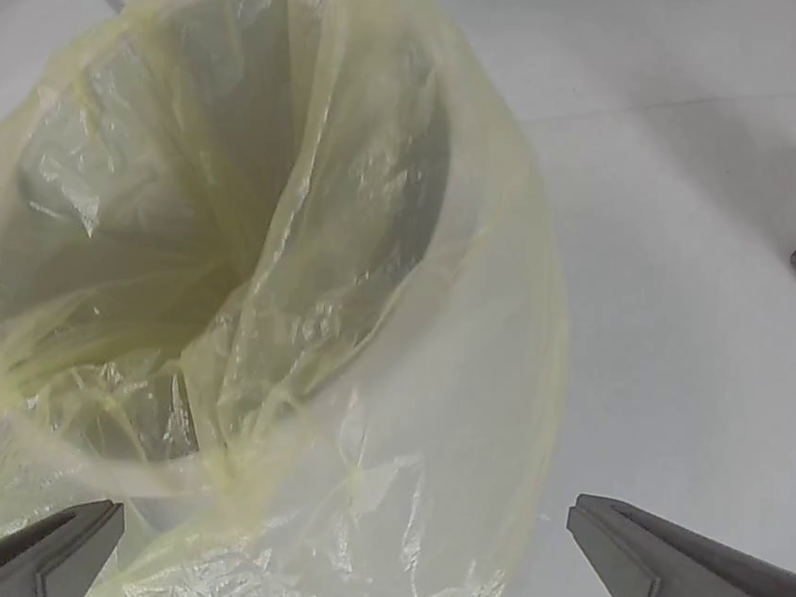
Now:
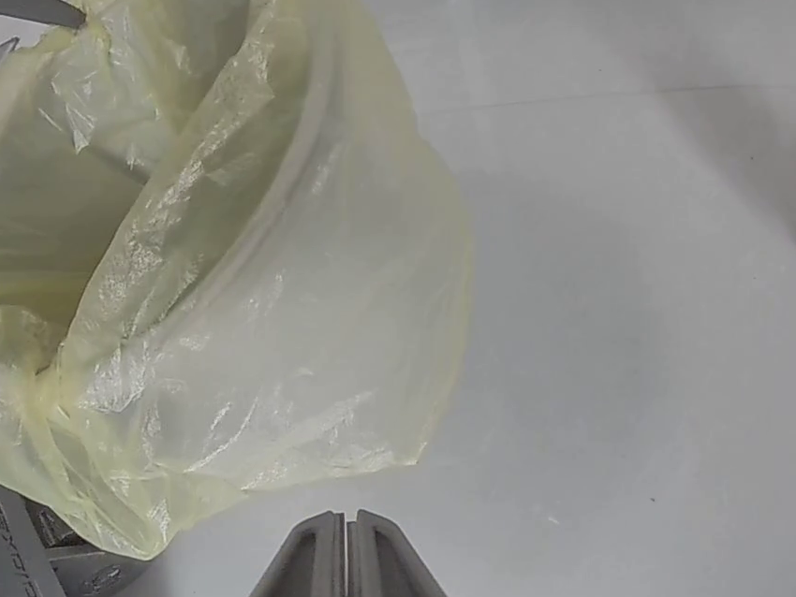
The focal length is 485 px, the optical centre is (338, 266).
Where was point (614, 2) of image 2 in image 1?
[585, 18]
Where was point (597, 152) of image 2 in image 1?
[575, 174]
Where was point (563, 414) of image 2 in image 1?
[553, 439]
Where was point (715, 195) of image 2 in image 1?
[694, 210]
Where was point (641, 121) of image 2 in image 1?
[617, 139]
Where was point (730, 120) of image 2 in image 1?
[706, 133]
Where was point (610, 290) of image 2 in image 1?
[593, 313]
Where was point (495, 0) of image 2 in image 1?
[466, 21]
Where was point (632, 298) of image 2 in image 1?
[616, 320]
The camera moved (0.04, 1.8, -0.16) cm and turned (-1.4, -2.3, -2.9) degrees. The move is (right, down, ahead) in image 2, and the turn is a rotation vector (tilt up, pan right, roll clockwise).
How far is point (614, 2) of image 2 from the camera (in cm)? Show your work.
Match in image 1: (585, 18)
Lens distortion: too large to triangulate
Estimated depth ≈ 39.9 cm
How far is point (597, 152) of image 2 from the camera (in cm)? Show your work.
Match in image 1: (575, 174)
Lens distortion: too large to triangulate
Estimated depth ≈ 35.5 cm
